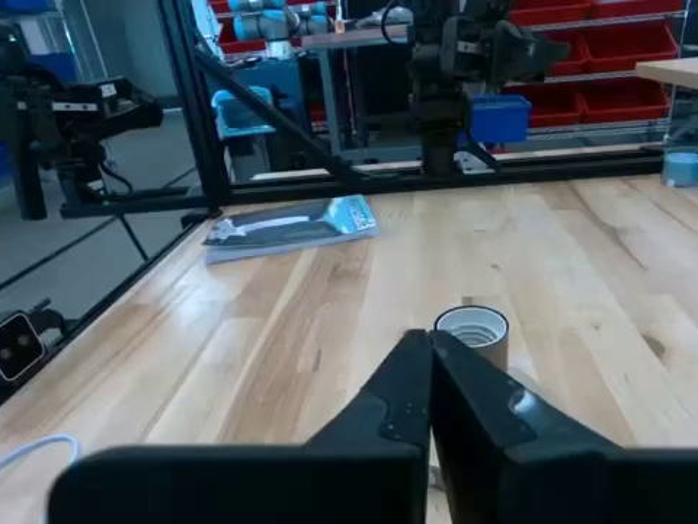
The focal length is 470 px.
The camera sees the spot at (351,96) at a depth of 2728 millimeters.
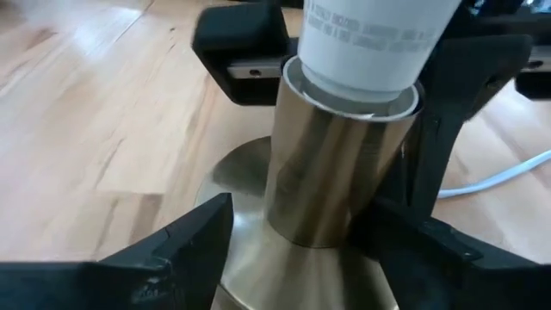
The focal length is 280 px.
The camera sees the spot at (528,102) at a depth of 263 millimeters.
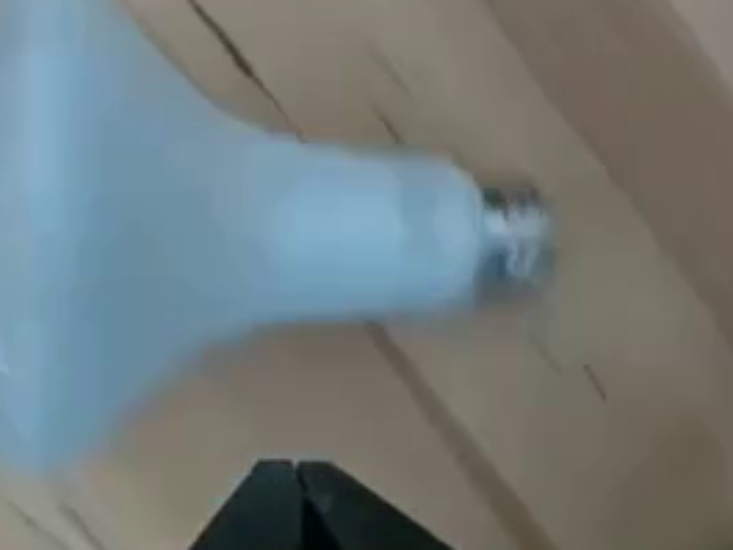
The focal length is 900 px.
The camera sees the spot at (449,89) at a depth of 179 millimeters.
